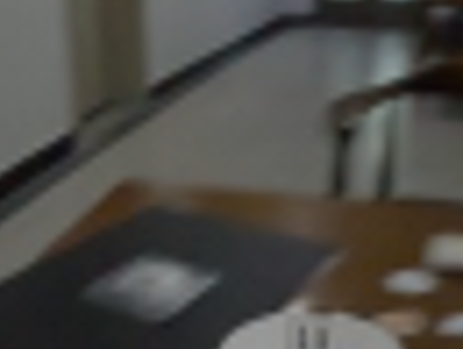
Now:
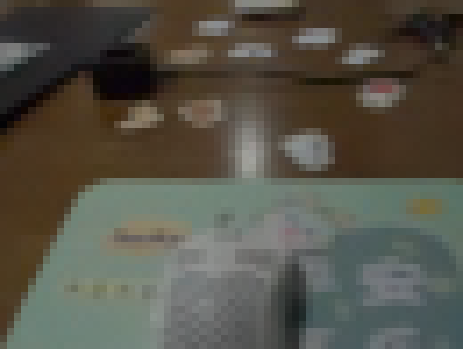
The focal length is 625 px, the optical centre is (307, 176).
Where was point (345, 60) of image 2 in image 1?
out of view
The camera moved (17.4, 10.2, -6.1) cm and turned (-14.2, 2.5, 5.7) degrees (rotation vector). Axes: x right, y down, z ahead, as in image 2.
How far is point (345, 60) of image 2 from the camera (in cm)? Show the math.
Same point in image 1: out of view, so can't triangulate
Depth ≈ 56.3 cm
